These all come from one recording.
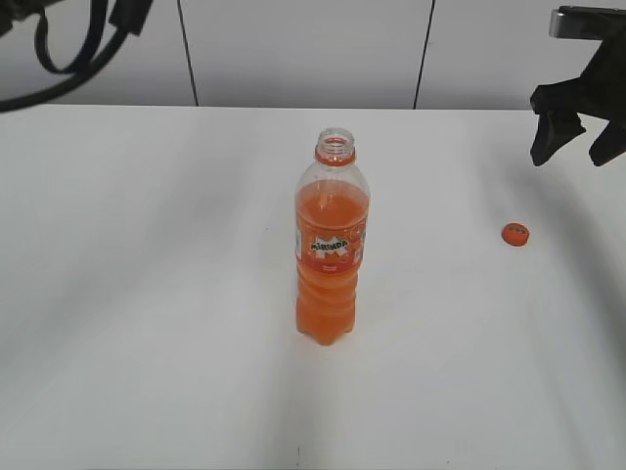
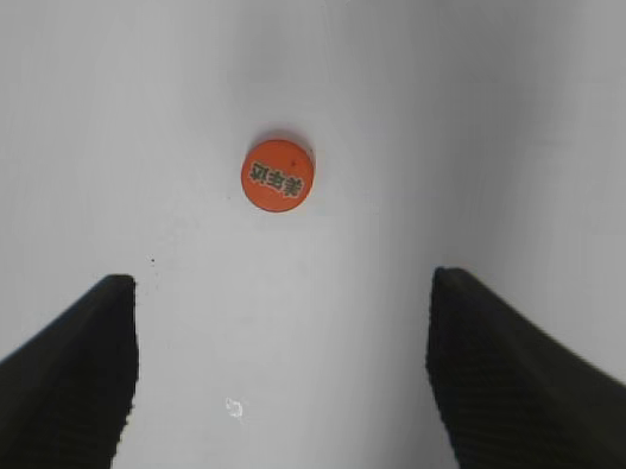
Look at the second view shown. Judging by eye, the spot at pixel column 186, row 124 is 23.3 centimetres from the camera.
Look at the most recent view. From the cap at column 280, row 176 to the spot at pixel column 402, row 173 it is 5.1 centimetres.
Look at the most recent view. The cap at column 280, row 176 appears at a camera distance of 22.5 centimetres.
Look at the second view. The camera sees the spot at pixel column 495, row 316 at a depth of 9.9 centimetres.
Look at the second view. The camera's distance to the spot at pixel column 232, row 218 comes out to 24.4 centimetres.
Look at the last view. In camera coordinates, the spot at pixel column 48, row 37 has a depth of 22.5 centimetres.
